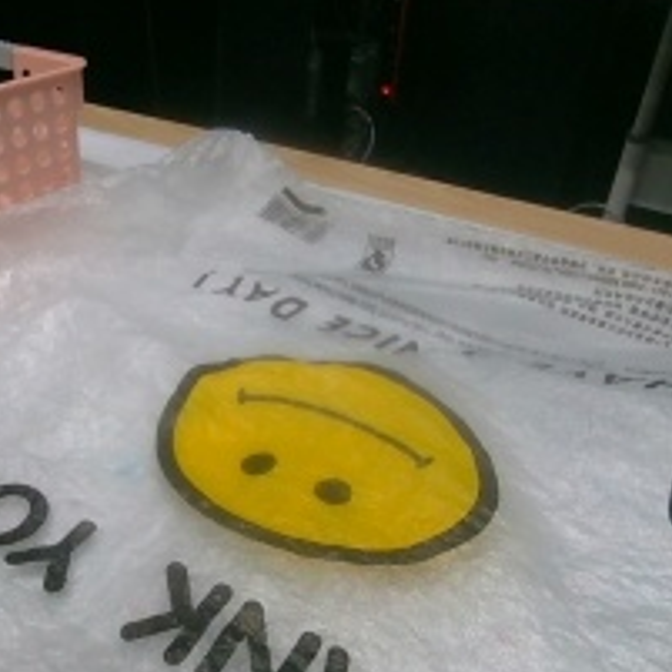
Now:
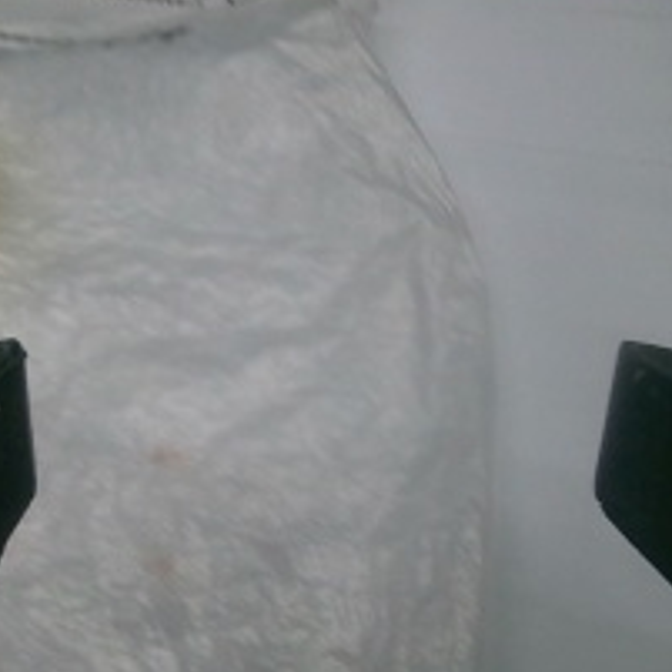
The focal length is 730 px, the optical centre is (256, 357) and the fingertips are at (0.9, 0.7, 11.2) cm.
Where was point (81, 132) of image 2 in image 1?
[593, 464]
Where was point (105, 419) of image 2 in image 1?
out of view
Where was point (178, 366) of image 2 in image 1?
out of view
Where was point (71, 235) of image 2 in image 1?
[611, 585]
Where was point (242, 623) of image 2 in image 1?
out of view
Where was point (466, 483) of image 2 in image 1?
out of view
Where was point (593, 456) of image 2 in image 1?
out of view
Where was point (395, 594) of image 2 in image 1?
out of view
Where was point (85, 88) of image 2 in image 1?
[585, 416]
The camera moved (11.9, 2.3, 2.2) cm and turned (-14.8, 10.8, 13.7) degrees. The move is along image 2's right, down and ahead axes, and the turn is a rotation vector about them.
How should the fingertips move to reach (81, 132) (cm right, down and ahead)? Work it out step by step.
Same point in image 1: (593, 464)
Lens distortion: small
Corrected for the turn = (593, 464) rotated by (14.8, -10.8, -13.7) degrees = (433, 212)
Parallax in x = 433 − 81 = 352 px
Pixels from centre = 433 − 256 = 177 px
Depth = (focal length × move right − pixels from centre × move ahead) ÷ parallax = (730 × 11.9 − 177 × 2.2) ÷ 352 = (8687 − 389.4) ÷ 352 = 8297.6 ÷ 352 = 23.6 cm
Right of the camera = (x − centre x) × depth ÷ focal length = (81 − 256) × 23.6 ÷ 730 = -5.7 cm
Down from the camera = (y − centre y) × depth ÷ focal length = (132 − 357) × 23.6 ÷ 730 = -7.3 cm
From the fingertips = (right, down, depth) − fingertips = (-5.7, -7.3, 23.6) − (0.9, 0.7, 11.2) = (-6.6, -8.0, 12.4) cm
Between the fingers? no
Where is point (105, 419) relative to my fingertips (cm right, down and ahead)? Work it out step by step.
Same point in image 1: out of view, so can't triangulate
Depth ≈ 16.5 cm
Right of the camera = (x − centre x) × depth ÷ focal length = (105 − 256) × 16.5 ÷ 730 = -3.4 cm
Down from the camera = (y − centre y) × depth ÷ focal length = (419 − 357) × 16.5 ÷ 730 = 1.4 cm
From the fingertips = (right, down, depth) − fingertips = (-3.4, 1.4, 16.5) − (0.9, 0.7, 11.2) = (-4.3, 0.7, 5.3) cm
Between the fingers? no
